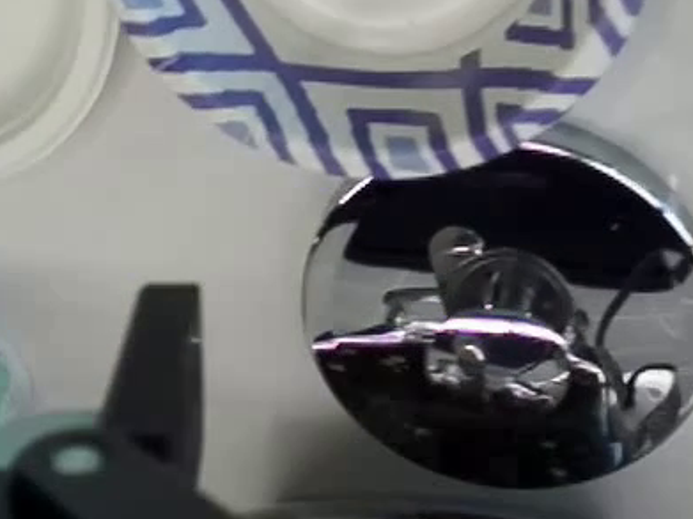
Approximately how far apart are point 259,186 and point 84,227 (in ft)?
0.214

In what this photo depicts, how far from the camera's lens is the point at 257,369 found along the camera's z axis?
17.59 inches

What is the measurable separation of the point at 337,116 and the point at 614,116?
8.1cm

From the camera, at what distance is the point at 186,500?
0.360ft

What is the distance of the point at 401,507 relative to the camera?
46.0 cm

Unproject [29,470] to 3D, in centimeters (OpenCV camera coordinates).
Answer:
(-2.8, 1.8, 11.4)

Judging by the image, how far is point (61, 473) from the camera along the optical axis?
0.372 ft

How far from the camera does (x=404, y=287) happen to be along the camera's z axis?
1.324ft

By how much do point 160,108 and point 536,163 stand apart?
0.388 ft

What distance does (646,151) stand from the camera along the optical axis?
0.383 meters

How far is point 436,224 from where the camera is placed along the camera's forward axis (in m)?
0.393

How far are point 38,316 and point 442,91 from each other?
0.175m

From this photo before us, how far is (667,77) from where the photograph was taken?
1.214 feet

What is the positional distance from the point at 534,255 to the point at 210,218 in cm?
10.5

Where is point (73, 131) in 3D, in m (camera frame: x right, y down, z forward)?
(-0.088, -0.041, 0.415)

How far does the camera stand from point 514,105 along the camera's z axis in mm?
347

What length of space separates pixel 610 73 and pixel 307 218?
10.5cm

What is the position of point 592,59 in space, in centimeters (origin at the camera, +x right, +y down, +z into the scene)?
(6.3, -5.2, 33.5)
